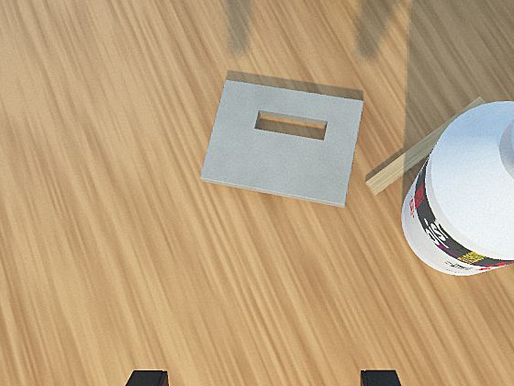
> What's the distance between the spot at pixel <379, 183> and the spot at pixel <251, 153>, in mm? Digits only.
82
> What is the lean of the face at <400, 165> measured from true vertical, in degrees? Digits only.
90
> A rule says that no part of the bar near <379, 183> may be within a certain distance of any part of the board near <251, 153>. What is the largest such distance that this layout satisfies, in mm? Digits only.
10
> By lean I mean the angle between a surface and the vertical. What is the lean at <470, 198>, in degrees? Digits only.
34
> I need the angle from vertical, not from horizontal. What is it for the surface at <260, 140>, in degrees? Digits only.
90
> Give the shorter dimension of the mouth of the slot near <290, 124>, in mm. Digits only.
13
